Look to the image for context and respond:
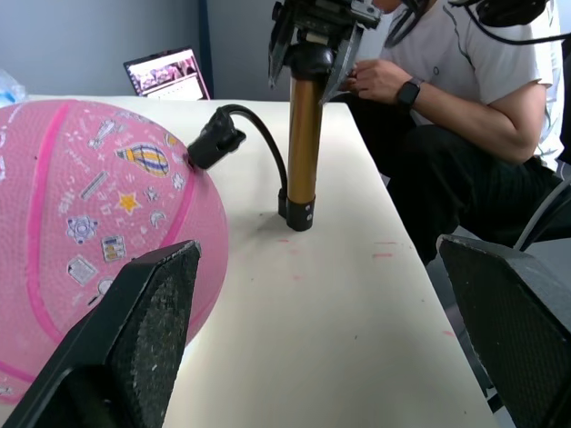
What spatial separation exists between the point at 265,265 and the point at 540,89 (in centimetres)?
81.5

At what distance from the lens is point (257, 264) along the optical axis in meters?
0.323

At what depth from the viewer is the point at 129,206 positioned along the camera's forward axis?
0.163 metres

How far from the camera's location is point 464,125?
2.697 ft

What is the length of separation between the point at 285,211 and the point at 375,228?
0.096m

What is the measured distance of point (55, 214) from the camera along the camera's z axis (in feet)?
0.483

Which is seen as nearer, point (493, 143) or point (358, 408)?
point (358, 408)

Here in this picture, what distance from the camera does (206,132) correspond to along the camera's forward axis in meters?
0.211

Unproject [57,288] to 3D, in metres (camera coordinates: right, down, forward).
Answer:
(-0.092, 0.030, 0.143)

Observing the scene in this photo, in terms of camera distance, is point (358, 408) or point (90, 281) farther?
point (358, 408)

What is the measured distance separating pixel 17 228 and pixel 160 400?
0.113m

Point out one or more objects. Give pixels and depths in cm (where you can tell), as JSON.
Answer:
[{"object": "seated person", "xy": [469, 96], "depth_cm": 86.5}, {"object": "laptop", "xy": [167, 73]}, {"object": "hand pump", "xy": [305, 132], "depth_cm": 29.1}]

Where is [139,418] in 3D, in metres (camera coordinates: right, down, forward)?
(-0.026, 0.036, 0.063)

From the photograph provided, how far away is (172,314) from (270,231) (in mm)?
282

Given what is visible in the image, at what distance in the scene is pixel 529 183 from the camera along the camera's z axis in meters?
0.864

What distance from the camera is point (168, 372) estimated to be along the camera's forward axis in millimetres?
75

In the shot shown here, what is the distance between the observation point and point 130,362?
0.061m

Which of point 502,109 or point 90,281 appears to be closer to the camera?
point 90,281
